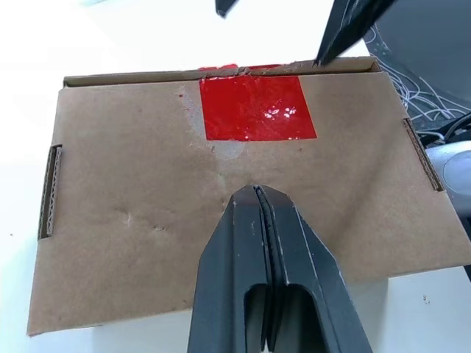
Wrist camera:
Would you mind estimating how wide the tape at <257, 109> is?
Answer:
4.2 cm
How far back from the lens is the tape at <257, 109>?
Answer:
11.5 cm
